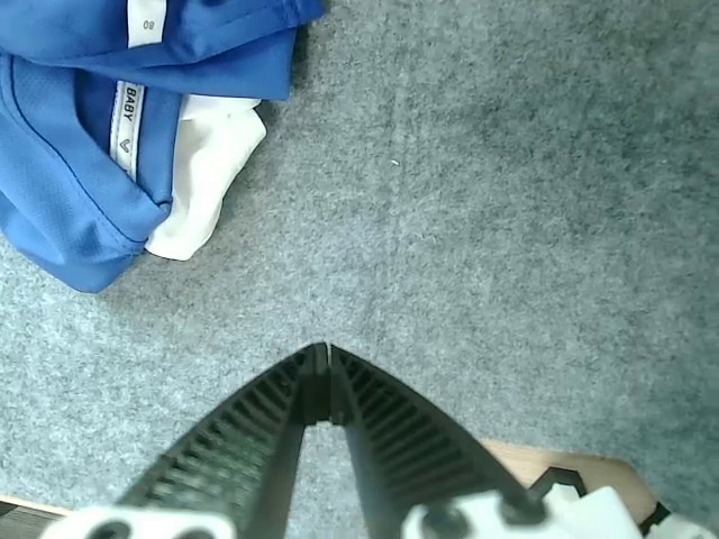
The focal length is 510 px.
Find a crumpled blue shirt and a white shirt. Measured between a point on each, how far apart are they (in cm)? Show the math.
Crumpled blue shirt: pixel (69, 167), depth ~ 20.5 cm
White shirt: pixel (208, 167), depth ~ 22.1 cm
Offset across the image ~ 5.1 cm
Depth offset = 22.1 - 20.5 = 1.6 cm
Total distance = sqrt(offset across the image**2 + depth offset**2) = sqrt(5.1**2 + 1.6**2) = 5.3 cm
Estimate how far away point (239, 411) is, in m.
0.104
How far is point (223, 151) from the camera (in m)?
0.222
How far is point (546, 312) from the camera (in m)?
0.232
